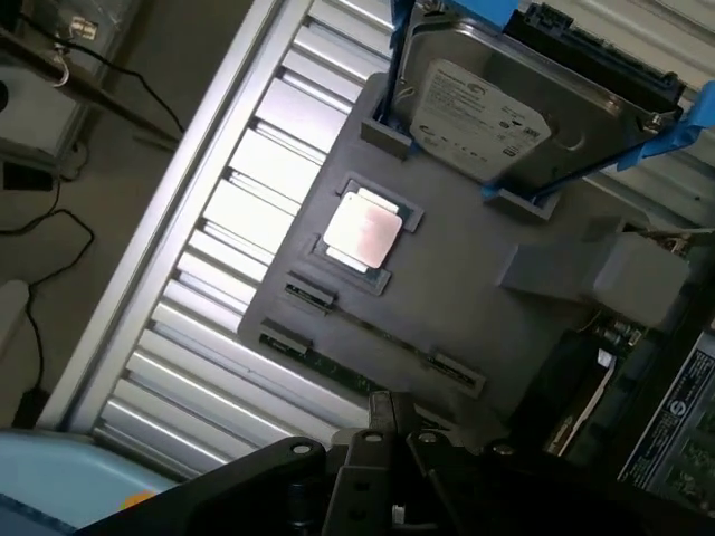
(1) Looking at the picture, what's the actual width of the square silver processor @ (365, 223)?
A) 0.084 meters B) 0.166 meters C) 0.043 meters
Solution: C)
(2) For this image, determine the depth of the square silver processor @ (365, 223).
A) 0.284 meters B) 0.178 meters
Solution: A)
